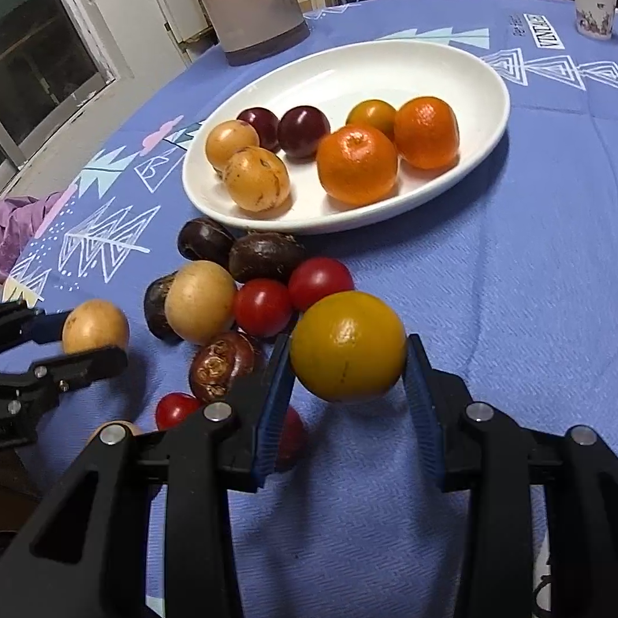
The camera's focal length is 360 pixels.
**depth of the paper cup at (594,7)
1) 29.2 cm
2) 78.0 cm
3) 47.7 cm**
1

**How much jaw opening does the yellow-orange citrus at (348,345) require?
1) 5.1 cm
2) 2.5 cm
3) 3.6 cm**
3

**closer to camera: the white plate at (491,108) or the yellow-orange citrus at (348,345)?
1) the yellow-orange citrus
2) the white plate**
1

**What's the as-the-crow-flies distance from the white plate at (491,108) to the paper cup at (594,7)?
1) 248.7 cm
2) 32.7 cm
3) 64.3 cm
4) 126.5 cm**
2

